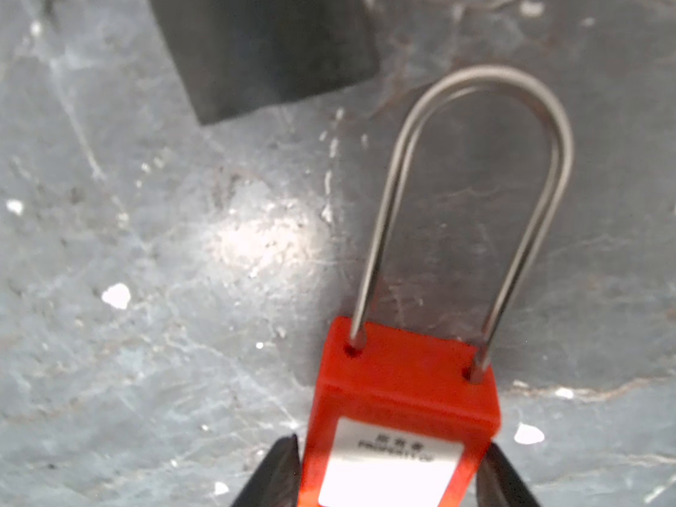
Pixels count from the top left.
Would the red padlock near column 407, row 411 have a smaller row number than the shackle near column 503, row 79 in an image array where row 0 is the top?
No
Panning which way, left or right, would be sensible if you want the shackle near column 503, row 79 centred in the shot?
Right
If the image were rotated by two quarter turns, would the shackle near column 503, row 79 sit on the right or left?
Left
